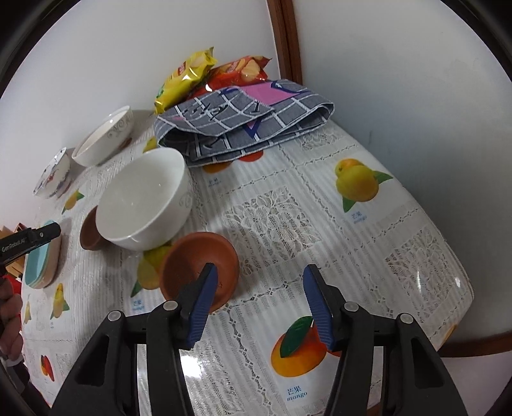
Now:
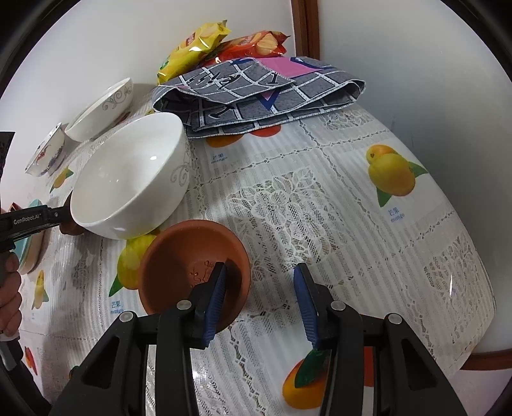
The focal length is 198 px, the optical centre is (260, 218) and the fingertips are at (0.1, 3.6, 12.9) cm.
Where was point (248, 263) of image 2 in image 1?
[239, 262]
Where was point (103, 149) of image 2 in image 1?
[118, 179]
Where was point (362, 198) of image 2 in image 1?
[329, 206]
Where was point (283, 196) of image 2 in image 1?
[265, 210]
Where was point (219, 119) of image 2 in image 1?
[212, 149]
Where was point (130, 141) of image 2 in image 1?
[141, 173]
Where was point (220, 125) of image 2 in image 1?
[213, 154]
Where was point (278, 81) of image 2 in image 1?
[260, 110]
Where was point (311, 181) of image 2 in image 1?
[287, 197]
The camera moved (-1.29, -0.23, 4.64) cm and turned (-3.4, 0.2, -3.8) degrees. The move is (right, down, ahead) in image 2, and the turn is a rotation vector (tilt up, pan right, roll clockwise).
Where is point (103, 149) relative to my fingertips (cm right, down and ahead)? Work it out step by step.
Same point in image 1: (118, 179)
Lens distortion: too large to triangulate
Depth ≈ 14.4 cm
Right of the camera ≈ -16.0 cm
Down from the camera ≈ -7.0 cm
From the fingertips = (right, down, depth) − fingertips = (-16.0, -7.0, 14.4) − (0.1, 3.6, 12.9) = (-16.1, -10.6, 1.5) cm
Is that point where the fingertips would close? no
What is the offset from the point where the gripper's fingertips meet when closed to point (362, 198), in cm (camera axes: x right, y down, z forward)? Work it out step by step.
Same point in image 1: (329, 206)
Lens distortion: too large to triangulate
Depth ≈ 14.6 cm
Right of the camera ≈ 8.3 cm
Down from the camera ≈ -1.6 cm
From the fingertips = (right, down, depth) − fingertips = (8.3, -1.6, 14.6) − (0.1, 3.6, 12.9) = (8.2, -5.2, 1.7) cm
Is that point where the fingertips would close? no
